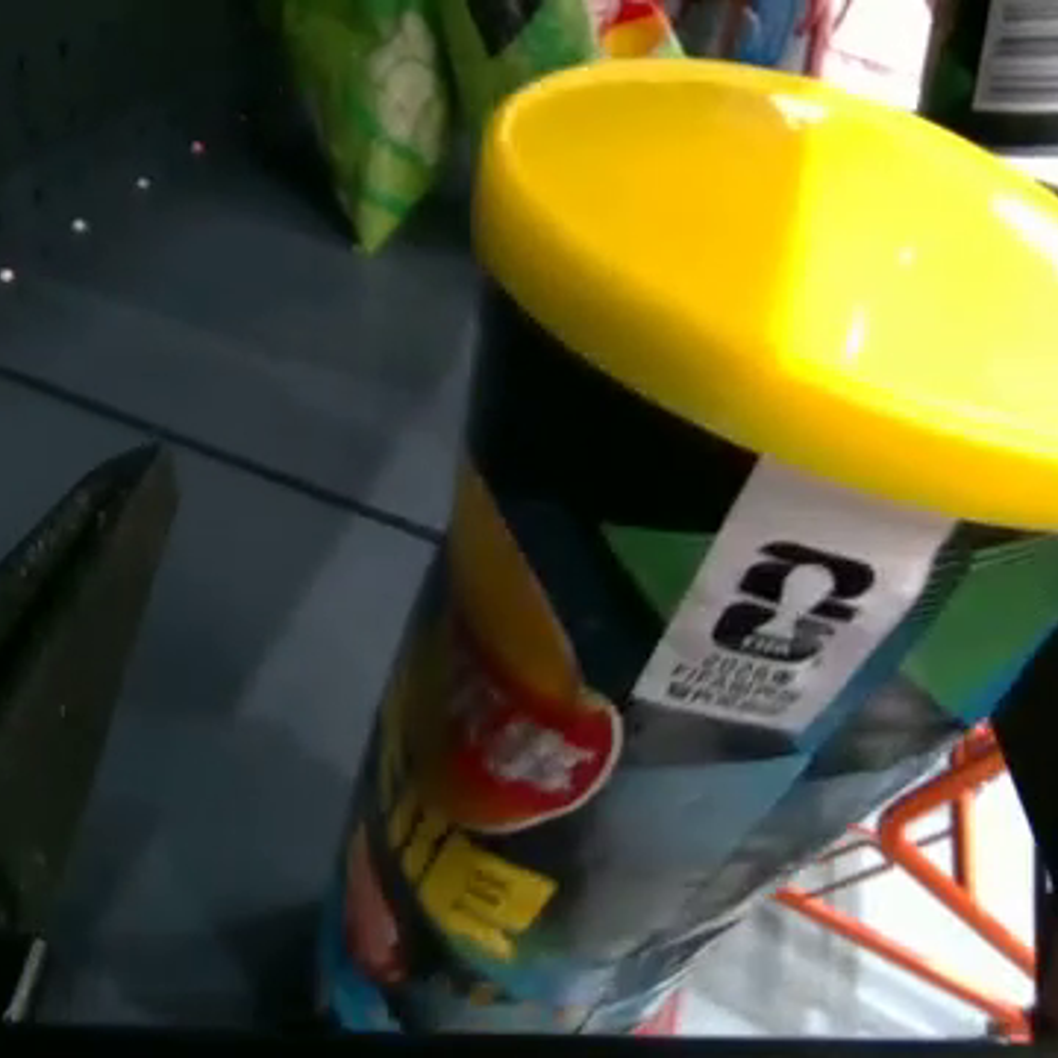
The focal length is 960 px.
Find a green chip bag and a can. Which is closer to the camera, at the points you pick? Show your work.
Green chip bag: pixel (362, 60), depth ~ 44.1 cm
Can: pixel (844, 401), depth ~ 6.6 cm
Depths: 6.6 < 44.1
Closer to the camera: can
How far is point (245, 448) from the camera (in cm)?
35.1
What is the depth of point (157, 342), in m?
0.392
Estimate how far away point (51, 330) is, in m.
0.380
